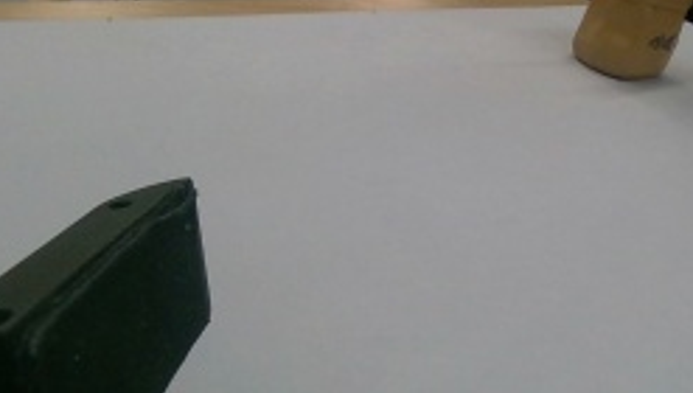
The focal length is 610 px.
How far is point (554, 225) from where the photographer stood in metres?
0.268

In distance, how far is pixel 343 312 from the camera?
209mm

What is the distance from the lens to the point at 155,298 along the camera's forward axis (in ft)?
0.267

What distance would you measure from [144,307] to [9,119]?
0.247m

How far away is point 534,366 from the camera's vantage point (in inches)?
7.70

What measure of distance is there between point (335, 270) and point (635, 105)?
28.9cm

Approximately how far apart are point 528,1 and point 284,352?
1.963ft

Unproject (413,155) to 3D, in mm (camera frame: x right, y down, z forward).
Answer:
(35, -21, 306)

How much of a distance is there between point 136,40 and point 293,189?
0.571 ft

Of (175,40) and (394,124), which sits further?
(175,40)

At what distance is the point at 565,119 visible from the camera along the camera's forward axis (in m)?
0.369

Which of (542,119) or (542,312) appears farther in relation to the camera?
(542,119)

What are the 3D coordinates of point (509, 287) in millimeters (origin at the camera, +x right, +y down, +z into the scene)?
(63, 35, 228)

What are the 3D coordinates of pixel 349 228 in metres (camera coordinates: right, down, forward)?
(0.002, 0.013, 0.249)

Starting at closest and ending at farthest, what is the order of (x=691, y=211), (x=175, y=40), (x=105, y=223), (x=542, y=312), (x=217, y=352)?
(x=105, y=223)
(x=217, y=352)
(x=542, y=312)
(x=691, y=211)
(x=175, y=40)

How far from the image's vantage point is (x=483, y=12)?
0.538 metres

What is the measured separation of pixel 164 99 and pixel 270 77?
0.066 meters

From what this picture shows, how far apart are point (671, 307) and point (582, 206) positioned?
0.234ft

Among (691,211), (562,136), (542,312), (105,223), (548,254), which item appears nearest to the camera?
(105,223)

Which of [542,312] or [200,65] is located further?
[200,65]

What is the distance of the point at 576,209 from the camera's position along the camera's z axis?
0.926 ft

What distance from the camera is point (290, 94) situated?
0.348 metres

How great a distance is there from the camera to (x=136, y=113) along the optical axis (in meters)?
0.307
